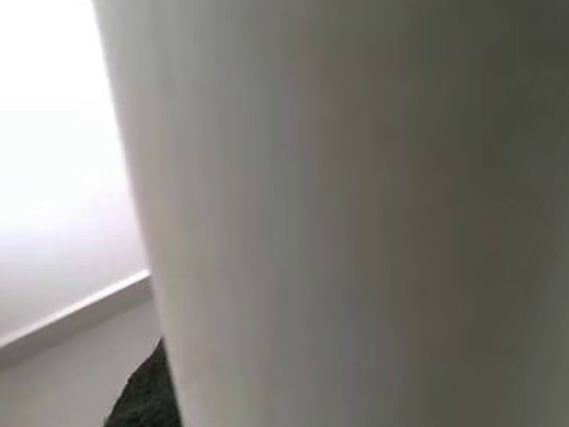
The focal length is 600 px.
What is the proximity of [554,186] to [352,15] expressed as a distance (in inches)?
0.88

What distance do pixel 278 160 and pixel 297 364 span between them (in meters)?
0.02

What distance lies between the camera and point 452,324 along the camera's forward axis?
0.05m

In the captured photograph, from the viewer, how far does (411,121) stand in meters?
0.05

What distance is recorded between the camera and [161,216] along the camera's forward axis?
0.06 m

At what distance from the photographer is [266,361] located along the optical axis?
0.193 feet

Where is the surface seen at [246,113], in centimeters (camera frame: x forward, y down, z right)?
(5.4, -0.9, -0.3)

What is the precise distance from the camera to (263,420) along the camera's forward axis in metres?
0.06

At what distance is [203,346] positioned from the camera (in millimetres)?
63

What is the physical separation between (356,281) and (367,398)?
1.2 cm

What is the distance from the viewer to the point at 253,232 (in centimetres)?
5.6

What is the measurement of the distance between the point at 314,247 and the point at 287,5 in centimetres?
2.1

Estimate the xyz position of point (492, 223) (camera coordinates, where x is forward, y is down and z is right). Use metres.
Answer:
(0.051, 0.001, 0.018)

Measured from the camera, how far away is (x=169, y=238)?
61 millimetres

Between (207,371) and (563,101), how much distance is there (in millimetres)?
44

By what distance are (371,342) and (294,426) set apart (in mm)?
13

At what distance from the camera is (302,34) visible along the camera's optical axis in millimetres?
51

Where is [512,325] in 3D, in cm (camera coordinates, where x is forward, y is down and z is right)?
(5.2, 1.0, 2.0)
